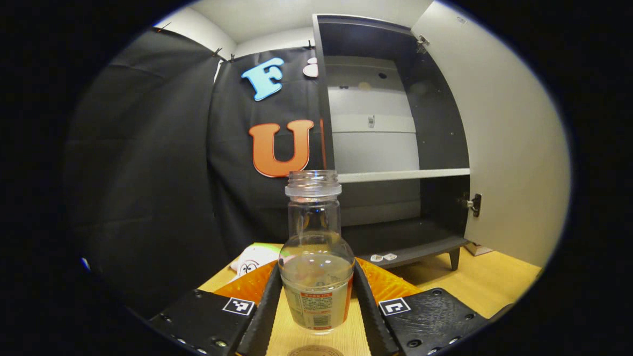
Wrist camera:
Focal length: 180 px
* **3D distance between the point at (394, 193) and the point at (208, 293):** 556 mm
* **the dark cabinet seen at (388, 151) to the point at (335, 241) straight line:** 520 mm
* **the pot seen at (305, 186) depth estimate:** not in this picture
